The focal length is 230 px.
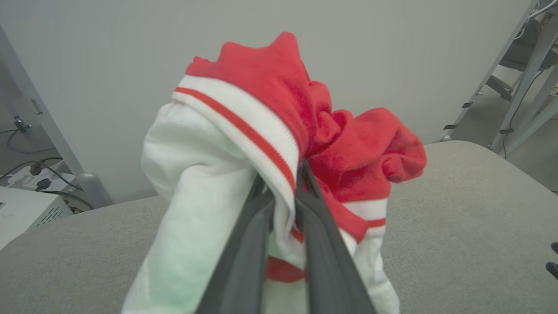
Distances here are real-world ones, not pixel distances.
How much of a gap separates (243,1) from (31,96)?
42.6 centimetres

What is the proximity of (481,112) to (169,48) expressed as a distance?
82.87 inches

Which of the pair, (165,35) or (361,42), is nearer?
(165,35)

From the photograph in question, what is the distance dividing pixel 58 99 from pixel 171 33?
0.254 meters

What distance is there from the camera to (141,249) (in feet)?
0.997

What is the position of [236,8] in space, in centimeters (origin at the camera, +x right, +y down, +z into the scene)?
(-7.5, -26.0, 38.6)

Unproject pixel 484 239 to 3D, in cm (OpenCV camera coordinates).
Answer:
(33.6, 13.5, 36.7)

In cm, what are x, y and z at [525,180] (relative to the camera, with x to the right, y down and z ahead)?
(57.7, 5.6, 51.3)

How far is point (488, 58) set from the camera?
0.621 meters

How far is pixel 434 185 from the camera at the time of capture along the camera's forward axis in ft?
1.506

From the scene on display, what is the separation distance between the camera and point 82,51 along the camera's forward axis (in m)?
0.367

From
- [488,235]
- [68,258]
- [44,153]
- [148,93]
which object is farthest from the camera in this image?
[44,153]

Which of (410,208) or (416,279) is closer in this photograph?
(416,279)

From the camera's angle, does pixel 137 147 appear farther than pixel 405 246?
Yes

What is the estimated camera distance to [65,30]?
0.340 metres

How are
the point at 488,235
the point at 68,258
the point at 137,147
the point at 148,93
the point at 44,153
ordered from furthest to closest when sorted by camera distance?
the point at 44,153
the point at 137,147
the point at 148,93
the point at 488,235
the point at 68,258

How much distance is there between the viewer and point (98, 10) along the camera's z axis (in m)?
0.336

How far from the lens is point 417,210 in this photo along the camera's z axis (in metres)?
0.401

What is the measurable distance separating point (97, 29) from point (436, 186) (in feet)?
2.232

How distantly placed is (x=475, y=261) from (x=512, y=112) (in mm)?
1092

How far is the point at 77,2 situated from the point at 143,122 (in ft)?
0.755

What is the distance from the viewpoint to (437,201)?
0.424m

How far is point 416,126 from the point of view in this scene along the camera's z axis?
737 millimetres
